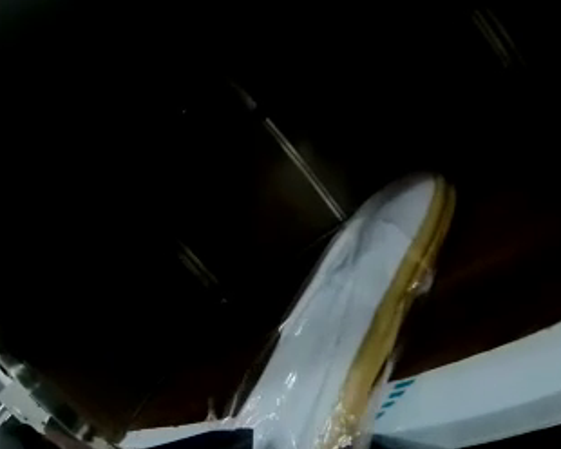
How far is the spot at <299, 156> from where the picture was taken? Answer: Roughly 0.473m.
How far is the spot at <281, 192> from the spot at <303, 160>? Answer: Roughly 0.072m.
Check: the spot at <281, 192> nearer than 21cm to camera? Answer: No.
